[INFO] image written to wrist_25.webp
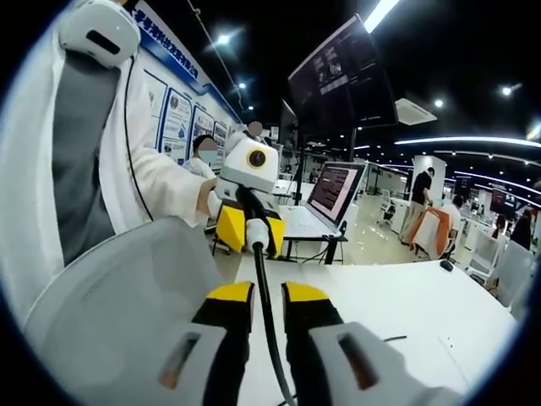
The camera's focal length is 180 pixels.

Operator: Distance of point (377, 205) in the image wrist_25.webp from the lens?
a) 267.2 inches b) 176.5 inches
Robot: b
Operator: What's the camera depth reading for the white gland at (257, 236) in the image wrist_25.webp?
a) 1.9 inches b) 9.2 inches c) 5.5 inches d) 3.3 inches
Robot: c
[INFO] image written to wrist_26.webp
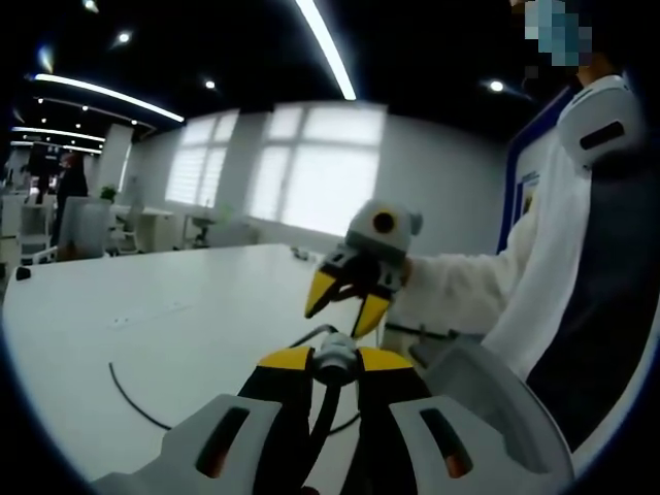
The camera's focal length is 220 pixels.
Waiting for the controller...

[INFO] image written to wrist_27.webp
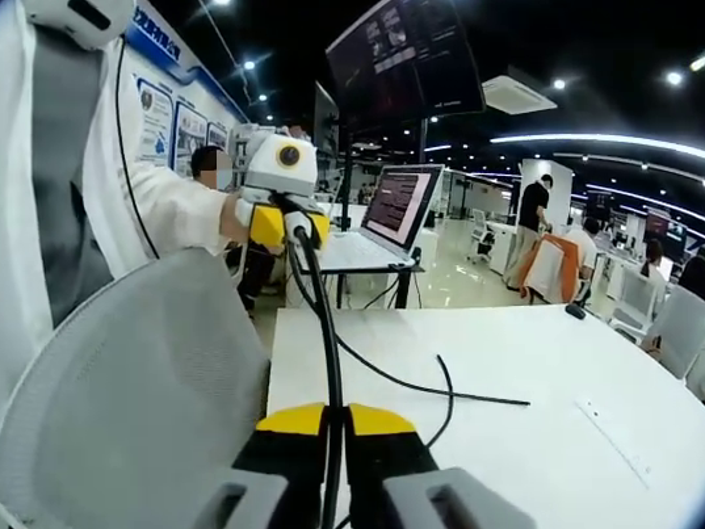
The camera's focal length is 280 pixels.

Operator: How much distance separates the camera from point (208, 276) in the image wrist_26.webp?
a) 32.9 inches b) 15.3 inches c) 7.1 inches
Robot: a
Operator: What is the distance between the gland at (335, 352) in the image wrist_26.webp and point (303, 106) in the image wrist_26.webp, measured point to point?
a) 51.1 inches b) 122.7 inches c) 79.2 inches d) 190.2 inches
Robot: b
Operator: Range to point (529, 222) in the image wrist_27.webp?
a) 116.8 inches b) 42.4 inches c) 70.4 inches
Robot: a
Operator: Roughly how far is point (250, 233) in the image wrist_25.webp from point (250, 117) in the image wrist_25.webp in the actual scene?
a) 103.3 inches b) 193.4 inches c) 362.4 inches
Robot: b
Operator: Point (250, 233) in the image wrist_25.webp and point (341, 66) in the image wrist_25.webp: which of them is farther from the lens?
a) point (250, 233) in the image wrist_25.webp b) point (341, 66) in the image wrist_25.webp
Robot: b
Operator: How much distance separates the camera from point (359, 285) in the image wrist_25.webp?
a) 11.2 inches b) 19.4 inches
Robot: b
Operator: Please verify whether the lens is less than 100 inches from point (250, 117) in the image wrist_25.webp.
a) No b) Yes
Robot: a
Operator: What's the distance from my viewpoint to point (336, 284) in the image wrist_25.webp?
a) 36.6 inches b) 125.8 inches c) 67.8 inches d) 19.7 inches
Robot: d
